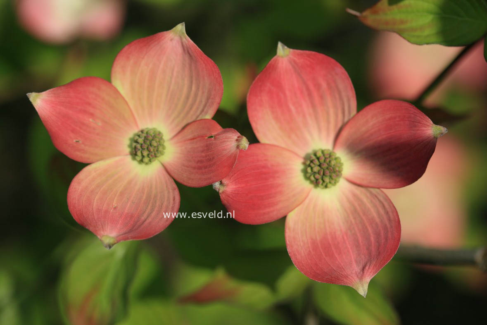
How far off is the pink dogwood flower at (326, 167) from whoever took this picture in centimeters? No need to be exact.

21

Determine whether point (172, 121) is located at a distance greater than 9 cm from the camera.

Yes

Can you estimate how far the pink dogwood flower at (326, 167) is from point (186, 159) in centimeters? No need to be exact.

5

